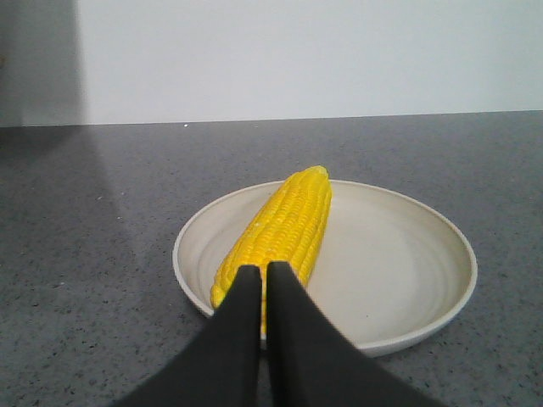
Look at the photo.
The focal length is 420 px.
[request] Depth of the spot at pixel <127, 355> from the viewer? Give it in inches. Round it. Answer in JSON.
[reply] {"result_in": 9}
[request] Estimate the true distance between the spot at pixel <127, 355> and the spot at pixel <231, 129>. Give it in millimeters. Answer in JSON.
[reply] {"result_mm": 432}
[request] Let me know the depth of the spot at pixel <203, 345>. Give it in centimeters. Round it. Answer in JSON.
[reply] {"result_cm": 8}
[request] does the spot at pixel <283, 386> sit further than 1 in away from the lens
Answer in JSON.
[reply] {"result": true}
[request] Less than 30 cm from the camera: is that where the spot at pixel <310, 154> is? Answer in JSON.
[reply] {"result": false}
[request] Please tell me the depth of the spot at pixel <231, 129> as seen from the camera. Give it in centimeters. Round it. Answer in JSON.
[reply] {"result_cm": 63}
